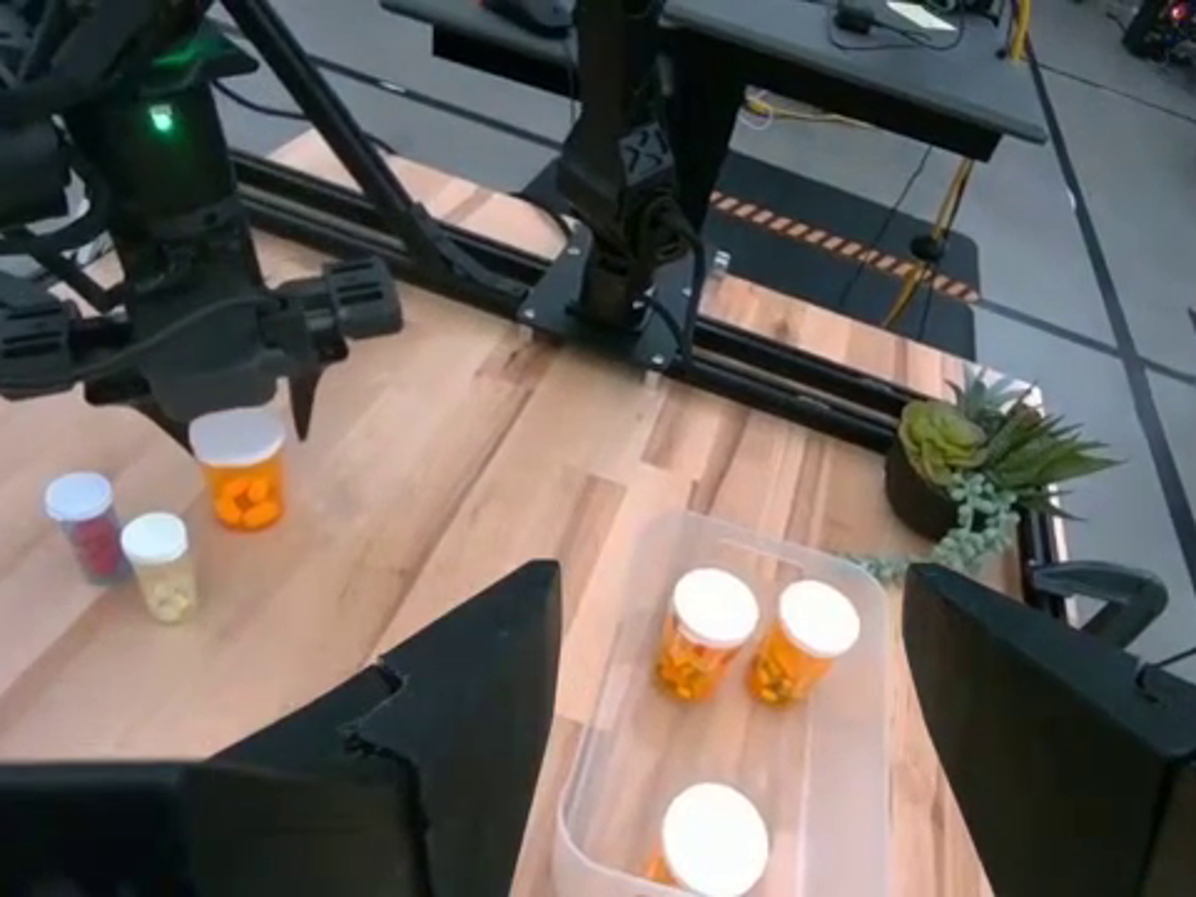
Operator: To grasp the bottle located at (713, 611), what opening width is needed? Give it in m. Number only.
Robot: 0.042
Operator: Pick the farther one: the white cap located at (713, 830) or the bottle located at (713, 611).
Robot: bottle
